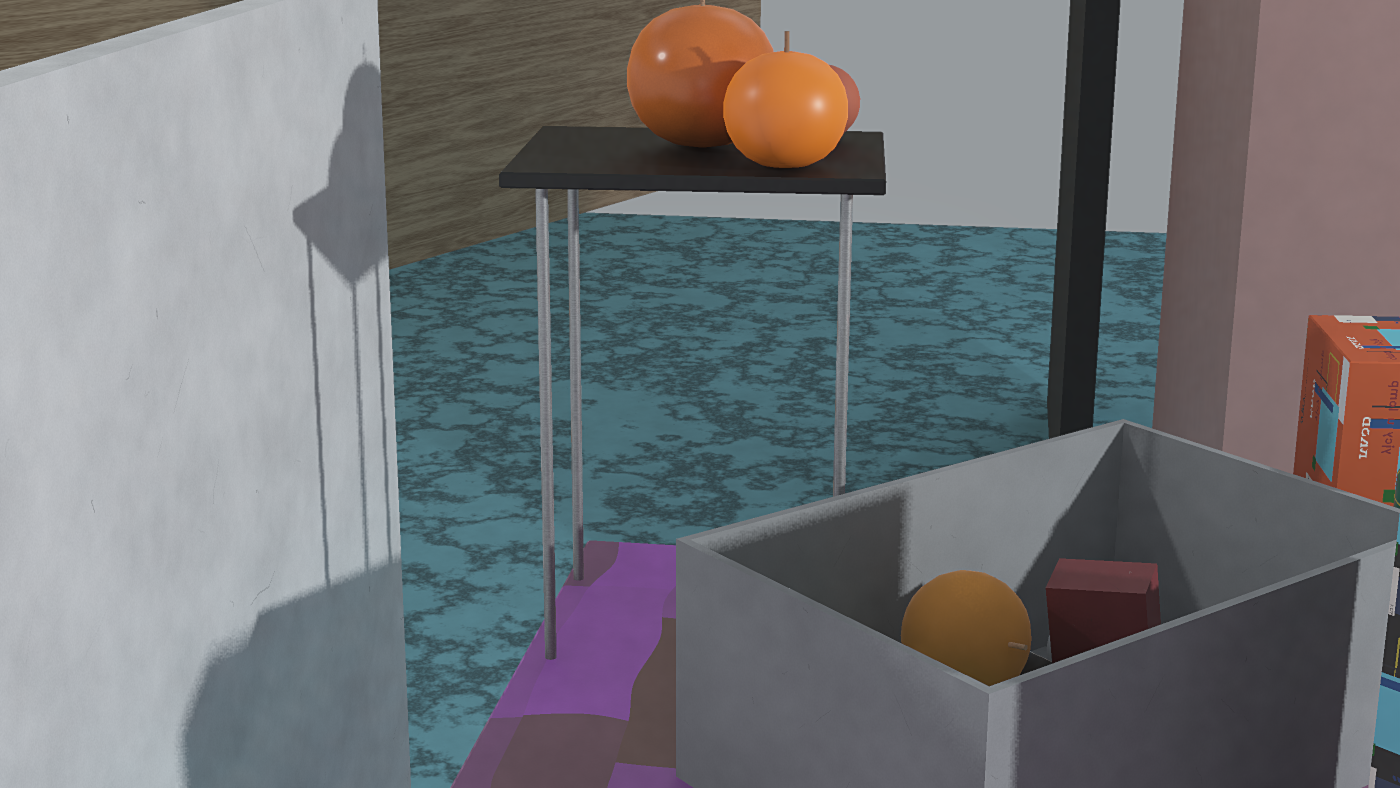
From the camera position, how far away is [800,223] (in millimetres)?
5492

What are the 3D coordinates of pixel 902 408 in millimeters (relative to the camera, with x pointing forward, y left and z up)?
(3888, -393, -28)

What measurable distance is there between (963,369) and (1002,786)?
3404 mm

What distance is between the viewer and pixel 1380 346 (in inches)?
41.64

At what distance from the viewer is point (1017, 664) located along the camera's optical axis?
0.928 m

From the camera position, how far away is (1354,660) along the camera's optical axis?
2.975ft

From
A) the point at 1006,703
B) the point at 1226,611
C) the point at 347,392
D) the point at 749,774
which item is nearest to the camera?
the point at 1006,703

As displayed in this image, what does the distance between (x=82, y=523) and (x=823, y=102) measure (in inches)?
15.58

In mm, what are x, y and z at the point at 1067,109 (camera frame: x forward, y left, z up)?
(3551, -652, 505)

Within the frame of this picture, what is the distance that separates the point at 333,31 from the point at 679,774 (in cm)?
45.0

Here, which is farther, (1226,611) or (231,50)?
(231,50)

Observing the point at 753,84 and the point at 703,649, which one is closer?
the point at 703,649

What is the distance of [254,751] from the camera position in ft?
3.369

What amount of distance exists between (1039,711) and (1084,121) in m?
2.366

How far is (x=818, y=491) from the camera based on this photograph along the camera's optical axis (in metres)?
3.435

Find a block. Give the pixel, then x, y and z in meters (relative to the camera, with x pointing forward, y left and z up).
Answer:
(1099, 603), at (0.938, -0.187, -0.098)

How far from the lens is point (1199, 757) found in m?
0.851

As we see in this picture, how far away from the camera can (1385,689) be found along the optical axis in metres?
0.743
